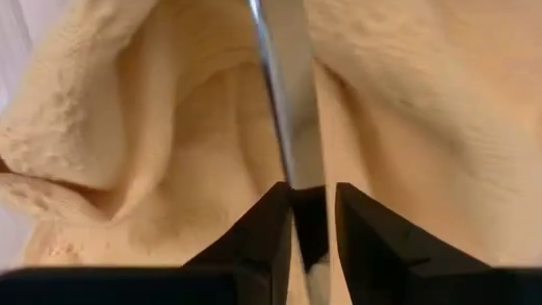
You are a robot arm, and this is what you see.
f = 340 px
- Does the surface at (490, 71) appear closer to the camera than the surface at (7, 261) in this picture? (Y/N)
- Y
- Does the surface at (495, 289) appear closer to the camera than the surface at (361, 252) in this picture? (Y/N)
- Y
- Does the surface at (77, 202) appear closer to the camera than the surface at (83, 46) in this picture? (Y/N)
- N
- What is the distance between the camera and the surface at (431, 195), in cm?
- 18.0 centimeters
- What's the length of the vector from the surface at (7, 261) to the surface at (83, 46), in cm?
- 20.8 centimeters
